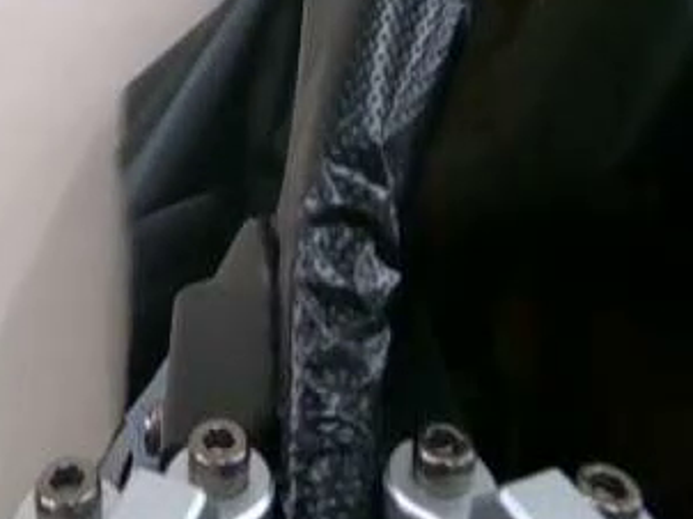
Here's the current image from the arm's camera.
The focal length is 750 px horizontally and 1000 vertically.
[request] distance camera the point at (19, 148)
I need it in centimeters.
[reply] 36.1 centimeters
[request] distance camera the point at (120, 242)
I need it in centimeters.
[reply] 39.4 centimeters
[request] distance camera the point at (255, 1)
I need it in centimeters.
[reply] 35.4 centimeters
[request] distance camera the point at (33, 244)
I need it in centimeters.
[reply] 37.2 centimeters
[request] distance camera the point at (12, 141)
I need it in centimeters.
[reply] 35.8 centimeters
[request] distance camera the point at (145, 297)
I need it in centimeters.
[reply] 33.7 centimeters
